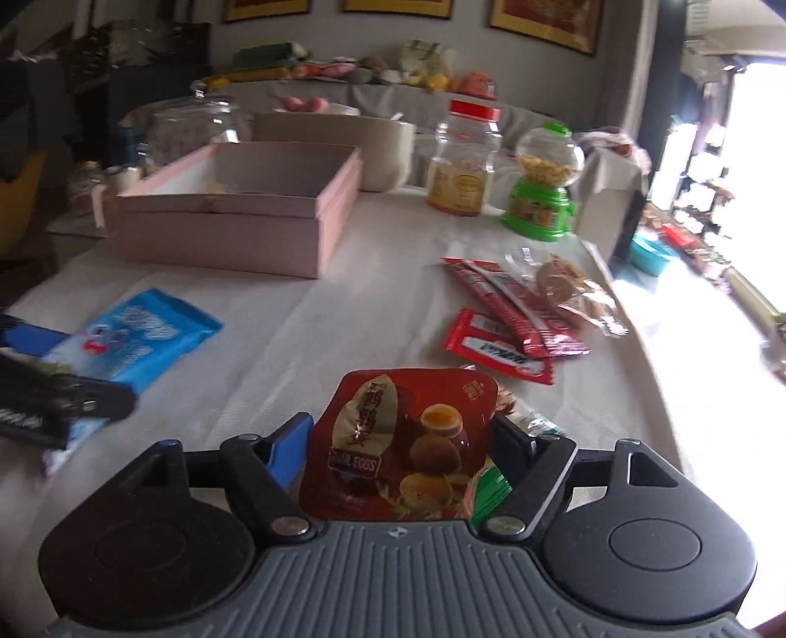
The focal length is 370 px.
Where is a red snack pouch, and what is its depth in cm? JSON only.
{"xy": [476, 337], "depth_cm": 24.6}
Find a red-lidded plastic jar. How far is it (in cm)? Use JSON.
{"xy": [467, 138], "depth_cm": 40.8}
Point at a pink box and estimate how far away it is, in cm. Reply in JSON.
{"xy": [255, 207], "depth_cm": 25.2}
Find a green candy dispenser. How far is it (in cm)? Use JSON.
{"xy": [539, 211], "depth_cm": 41.8}
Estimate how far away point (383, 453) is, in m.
0.118
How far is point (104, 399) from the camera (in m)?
0.137
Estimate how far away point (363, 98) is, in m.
1.812
